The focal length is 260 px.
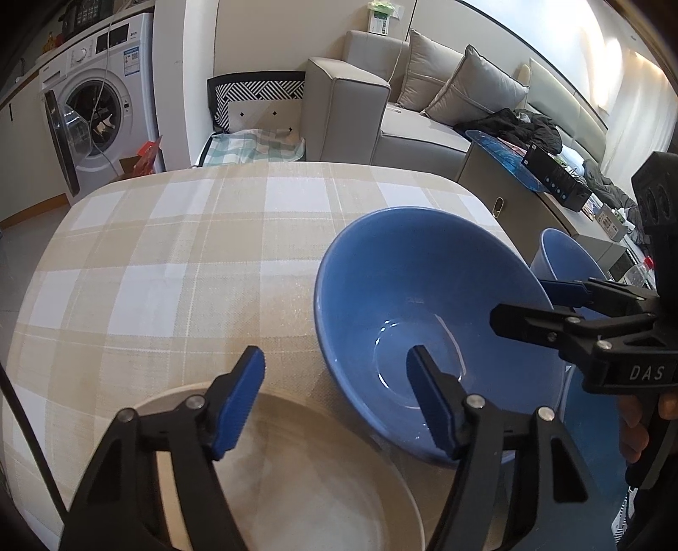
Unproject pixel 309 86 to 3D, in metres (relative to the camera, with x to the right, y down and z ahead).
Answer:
(-0.126, -0.902, 0.946)

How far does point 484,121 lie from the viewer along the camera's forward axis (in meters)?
0.878

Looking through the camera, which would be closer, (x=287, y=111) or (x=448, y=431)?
(x=448, y=431)

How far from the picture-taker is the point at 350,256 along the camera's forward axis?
15.0cm

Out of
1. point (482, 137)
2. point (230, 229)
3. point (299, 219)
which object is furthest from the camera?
point (482, 137)

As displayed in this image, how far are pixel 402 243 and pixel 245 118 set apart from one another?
149.7 centimetres

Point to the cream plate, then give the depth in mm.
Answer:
[296, 487], 122 mm

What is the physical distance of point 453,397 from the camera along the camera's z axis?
7.5cm

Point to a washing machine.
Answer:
(97,110)

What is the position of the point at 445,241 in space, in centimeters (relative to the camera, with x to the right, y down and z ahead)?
(8.2, -3.0, 18.1)

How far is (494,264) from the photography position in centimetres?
17.1

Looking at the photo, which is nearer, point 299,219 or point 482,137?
point 299,219

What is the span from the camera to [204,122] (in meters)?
0.990

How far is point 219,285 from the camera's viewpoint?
0.208 meters

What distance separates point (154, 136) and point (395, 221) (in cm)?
110.2

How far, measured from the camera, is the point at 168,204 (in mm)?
260

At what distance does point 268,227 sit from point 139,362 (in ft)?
0.590

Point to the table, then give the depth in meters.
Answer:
(190, 254), 0.221 meters

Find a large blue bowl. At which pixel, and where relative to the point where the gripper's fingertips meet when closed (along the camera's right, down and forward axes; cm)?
(424,305), offset (7.0, -1.6, 6.7)

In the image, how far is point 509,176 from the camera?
20.05 inches

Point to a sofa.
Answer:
(381,118)

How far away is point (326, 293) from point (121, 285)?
0.211 m
